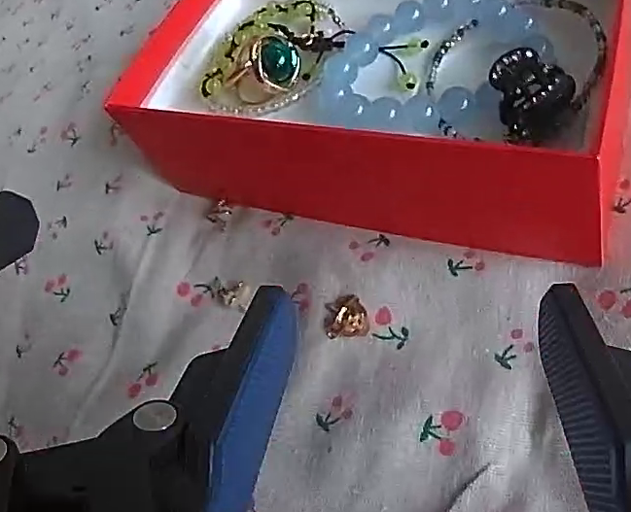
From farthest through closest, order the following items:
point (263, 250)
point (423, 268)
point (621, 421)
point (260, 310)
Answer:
point (263, 250) → point (423, 268) → point (260, 310) → point (621, 421)

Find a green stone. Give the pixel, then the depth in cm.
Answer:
(272, 67), 20.1 cm

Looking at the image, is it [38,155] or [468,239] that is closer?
[468,239]

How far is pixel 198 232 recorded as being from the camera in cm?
24.5

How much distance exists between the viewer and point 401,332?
189 mm

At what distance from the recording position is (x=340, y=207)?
0.203 m

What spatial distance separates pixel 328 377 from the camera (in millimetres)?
193

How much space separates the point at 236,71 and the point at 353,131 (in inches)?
2.62

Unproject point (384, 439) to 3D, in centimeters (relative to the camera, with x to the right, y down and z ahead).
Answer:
(1.9, 5.6, 17.4)

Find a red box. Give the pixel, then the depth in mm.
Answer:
(363,172), 174 mm

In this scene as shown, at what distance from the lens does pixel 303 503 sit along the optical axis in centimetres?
17.3

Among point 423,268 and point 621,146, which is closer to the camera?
point 621,146

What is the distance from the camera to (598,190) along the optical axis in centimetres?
13.4

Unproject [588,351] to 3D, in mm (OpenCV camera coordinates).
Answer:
(43, 17, 89)

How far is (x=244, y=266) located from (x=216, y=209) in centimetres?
3.2

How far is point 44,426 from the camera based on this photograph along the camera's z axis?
226 millimetres

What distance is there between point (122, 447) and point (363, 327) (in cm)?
12.4

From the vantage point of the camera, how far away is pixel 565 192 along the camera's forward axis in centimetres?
14.0

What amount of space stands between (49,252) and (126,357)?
0.082 meters

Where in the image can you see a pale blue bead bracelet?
[399,74]
